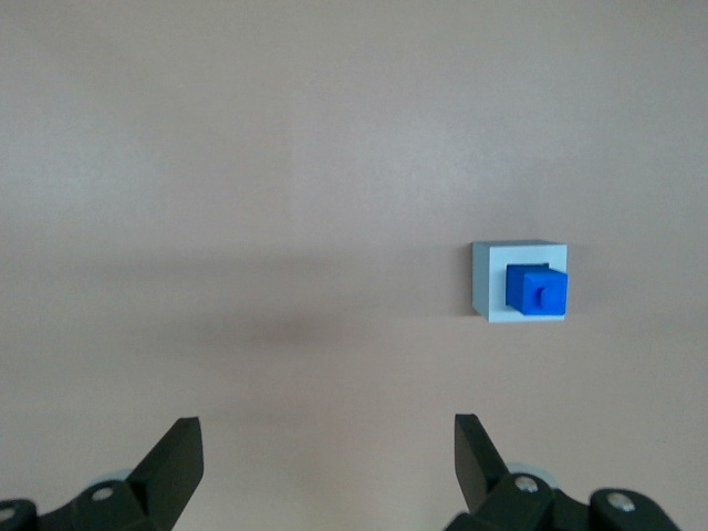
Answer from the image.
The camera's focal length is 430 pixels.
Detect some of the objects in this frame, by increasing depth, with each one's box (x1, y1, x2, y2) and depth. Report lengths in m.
1. blue cube: [506, 264, 568, 316]; 0.448 m
2. light blue block: [472, 240, 568, 322]; 0.502 m

